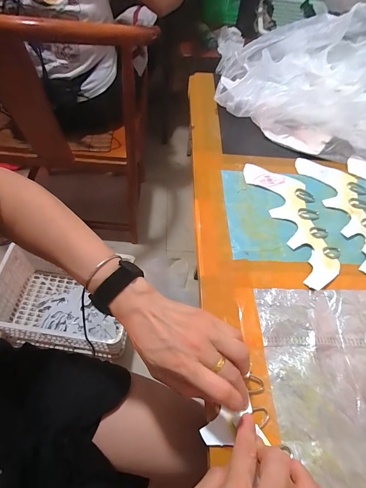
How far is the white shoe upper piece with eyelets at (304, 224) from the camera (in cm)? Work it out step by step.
Opposite edges: (250, 163), (322, 288)
True span ≈ 21.2 cm
Span in the image = √((322 − 250)² + (288 − 163)²) = 144 px
Focal length ≈ 270 px
Depth = focal length × true span / span in the image = 270 × 21.2 / 144 = 39.8 cm
